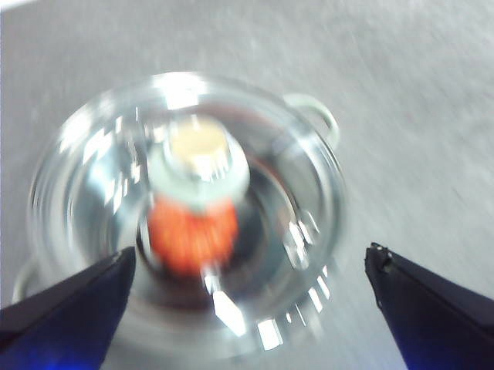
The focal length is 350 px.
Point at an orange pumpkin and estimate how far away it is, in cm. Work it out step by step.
Location: (189, 236)
Endpoints: (150, 238), (236, 239)
Apparent size = √((236 - 150)² + (239 - 238)²) = 86 px
Real size ≈ 7.7 cm
Depth = focal length · real size / apparent size = 350 · 7.7 / 86 = 31.3 cm
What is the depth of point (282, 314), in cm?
25.5
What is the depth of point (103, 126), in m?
0.30
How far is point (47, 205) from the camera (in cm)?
25.9
